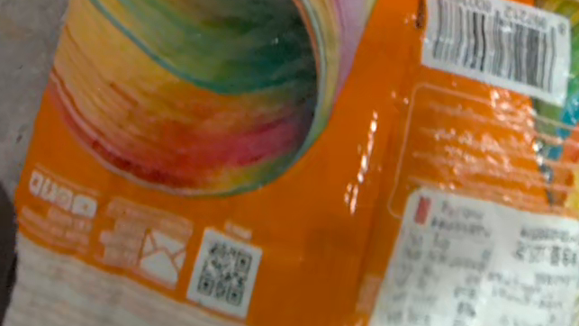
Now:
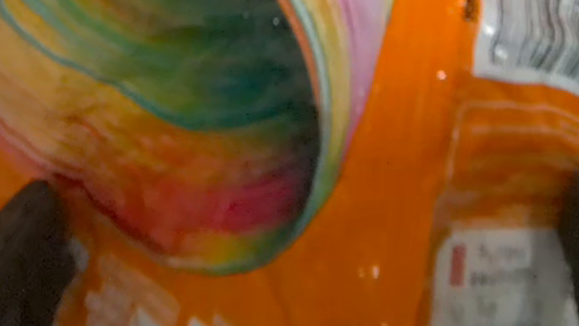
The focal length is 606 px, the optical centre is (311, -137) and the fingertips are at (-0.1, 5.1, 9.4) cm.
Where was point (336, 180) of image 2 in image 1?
[334, 118]
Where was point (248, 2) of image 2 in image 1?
[276, 3]
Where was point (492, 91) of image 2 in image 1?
[435, 76]
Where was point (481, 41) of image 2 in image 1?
[426, 42]
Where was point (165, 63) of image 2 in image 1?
[207, 43]
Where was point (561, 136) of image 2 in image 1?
[482, 110]
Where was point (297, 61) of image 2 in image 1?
[306, 46]
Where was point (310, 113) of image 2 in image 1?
[311, 81]
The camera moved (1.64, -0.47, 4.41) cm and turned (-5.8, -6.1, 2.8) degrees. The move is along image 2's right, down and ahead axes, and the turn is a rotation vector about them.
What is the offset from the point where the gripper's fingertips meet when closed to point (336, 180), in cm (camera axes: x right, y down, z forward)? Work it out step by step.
Same point in image 1: (334, 118)
Lens distortion: small
With the camera's turn undone = (334, 118) rotated by (5.8, 6.1, -2.8) degrees = (408, 48)
Disparity in y = 48 - 180 = -132 px
Pixels from centre = 48 - (-137) = 185 px
Depth = (focal length × move down - pixels from centre × move ahead) / disparity = (606 × (-0.47) - 185 × 4.41) / (-132) = (-284.82 - 815.85) / (-132) = -1100.67 / (-132) = 8.3 cm
Right of the camera ≈ 0.3 cm
Down from the camera ≈ 4.1 cm
Offset = (right, down, depth) - fingertips = (0.3, 4.1, 8.3) - (-0.1, 5.1, 9.4) = (0.4, -1.0, -1.1) cm
Would closing now pinch that exact spot? maybe
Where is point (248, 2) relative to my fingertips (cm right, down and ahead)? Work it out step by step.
Same point in image 1: (276, 3)
Lens distortion: small
With the camera's turn undone = (276, 3) rotated by (5.8, 6.1, -2.8) degrees = (346, -60)
Disparity in x = 346 - 248 = 98 px
Pixels from centre = 346 - 311 = 35 px
Depth = (focal length × move right - pixels from centre × move ahead) / disparity = (606 × 1.64 - 35 × 4.41) / 98 = (993.84 - 154.35) / 98 = 839.49 / 98 = 8.6 cm
Right of the camera ≈ -0.9 cm
Down from the camera ≈ 1.8 cm
Offset = (right, down, depth) - fingertips = (-0.9, 1.8, 8.6) - (-0.1, 5.1, 9.4) = (-0.8, -3.3, -0.8) cm
Would closing now pinch that exact spot? no
